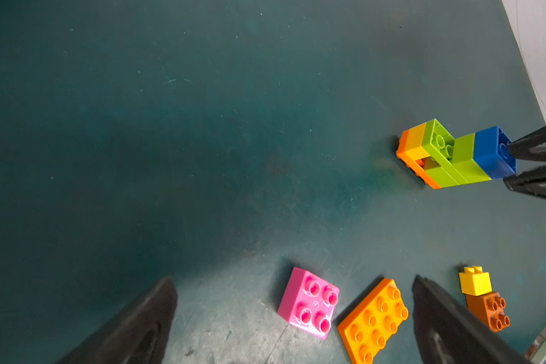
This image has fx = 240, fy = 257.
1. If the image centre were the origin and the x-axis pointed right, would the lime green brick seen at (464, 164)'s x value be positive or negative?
positive
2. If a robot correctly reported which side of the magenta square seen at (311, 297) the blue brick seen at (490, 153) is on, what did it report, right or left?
right
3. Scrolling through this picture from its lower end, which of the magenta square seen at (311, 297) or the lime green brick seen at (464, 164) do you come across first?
the magenta square
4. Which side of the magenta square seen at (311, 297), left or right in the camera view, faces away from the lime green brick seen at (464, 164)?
left
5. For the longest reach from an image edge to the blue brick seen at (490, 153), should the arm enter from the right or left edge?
left
